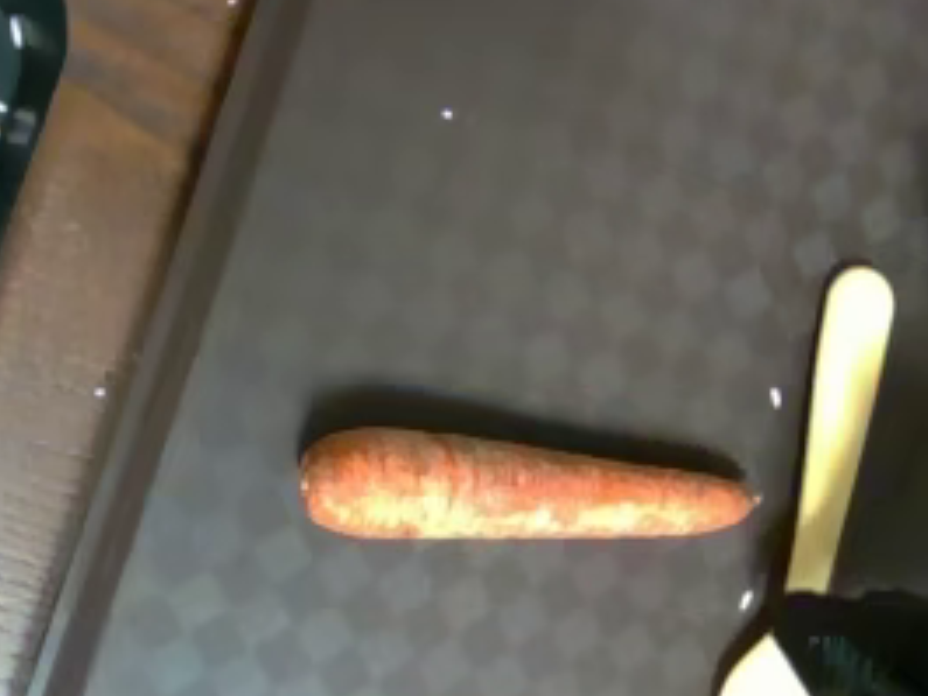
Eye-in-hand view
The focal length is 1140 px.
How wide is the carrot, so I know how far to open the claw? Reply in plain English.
Looks like 2.3 cm.
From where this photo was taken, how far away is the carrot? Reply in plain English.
The depth is 28.2 cm.
